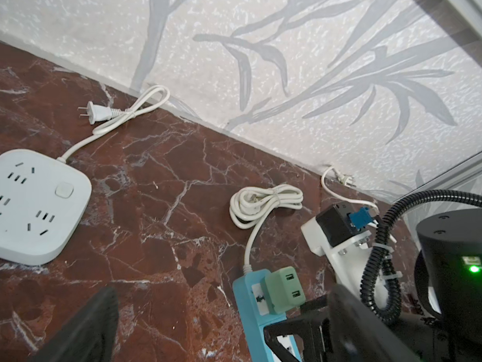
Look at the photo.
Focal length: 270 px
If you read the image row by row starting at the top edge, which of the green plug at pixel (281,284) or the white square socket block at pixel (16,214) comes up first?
the white square socket block
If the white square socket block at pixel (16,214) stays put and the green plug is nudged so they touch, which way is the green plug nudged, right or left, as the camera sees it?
left
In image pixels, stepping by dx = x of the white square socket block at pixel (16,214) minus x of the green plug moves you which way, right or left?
left
